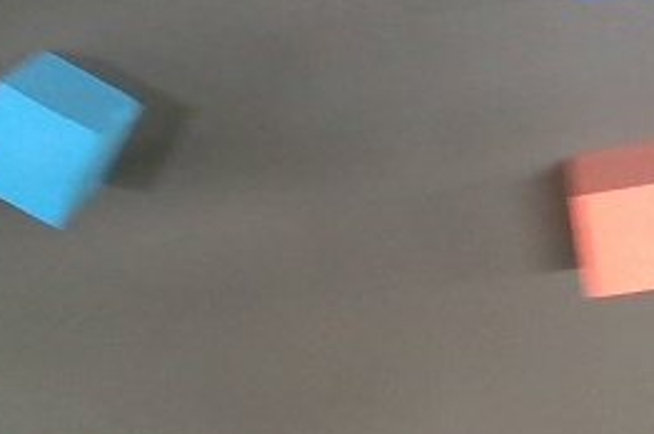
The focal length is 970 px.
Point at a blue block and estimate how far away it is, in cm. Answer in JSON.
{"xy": [43, 140], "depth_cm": 49.4}
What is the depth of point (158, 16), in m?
0.539
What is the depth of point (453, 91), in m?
0.543
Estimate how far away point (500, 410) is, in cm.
61.1
